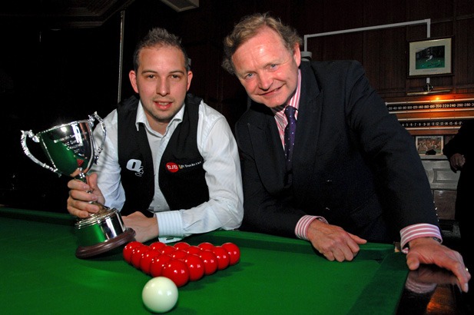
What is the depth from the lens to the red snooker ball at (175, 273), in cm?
93.1
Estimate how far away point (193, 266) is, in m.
0.97
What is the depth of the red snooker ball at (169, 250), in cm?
112.6
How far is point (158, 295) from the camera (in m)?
0.76
